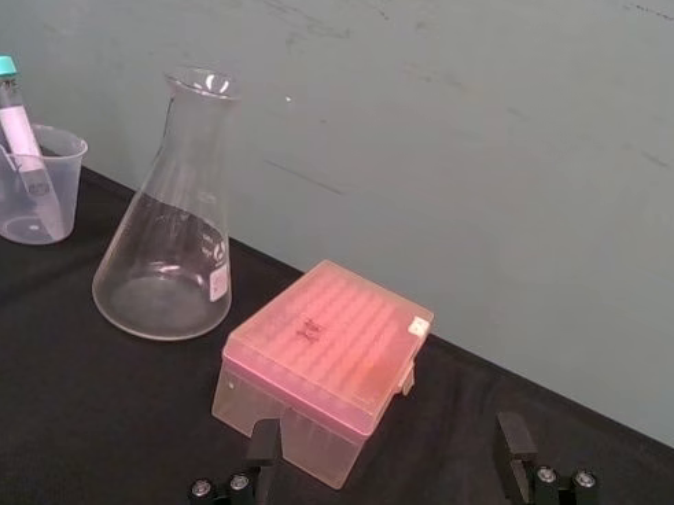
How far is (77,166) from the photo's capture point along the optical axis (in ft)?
1.20

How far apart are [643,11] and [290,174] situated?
1.455 ft

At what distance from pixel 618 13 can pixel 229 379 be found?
51.3cm

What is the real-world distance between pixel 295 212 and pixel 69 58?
425 mm

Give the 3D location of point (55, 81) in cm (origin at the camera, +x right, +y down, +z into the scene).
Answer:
(-43.6, -26.5, 83.9)

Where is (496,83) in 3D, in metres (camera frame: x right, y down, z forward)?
(0.176, -0.187, 0.588)

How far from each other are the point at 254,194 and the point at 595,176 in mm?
438

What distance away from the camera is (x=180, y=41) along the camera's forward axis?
2.393ft

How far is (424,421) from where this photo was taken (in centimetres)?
34.3

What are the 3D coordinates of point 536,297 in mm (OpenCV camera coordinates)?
(242, 54, 650)

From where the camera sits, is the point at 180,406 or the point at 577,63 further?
the point at 577,63

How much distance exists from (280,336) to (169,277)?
0.263ft

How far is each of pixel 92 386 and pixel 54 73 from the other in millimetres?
714

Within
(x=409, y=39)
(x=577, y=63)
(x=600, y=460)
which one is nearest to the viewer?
(x=600, y=460)

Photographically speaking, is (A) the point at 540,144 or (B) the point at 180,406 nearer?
(B) the point at 180,406

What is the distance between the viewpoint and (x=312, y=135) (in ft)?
2.29

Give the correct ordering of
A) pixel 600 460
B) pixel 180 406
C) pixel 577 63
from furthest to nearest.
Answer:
1. pixel 577 63
2. pixel 600 460
3. pixel 180 406

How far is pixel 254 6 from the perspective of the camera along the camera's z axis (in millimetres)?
671

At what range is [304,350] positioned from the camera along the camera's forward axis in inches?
11.23

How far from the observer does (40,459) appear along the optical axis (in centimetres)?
25.0

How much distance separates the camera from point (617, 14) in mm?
522

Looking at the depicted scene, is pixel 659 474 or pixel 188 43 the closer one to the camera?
pixel 659 474

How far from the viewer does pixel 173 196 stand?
30.5cm
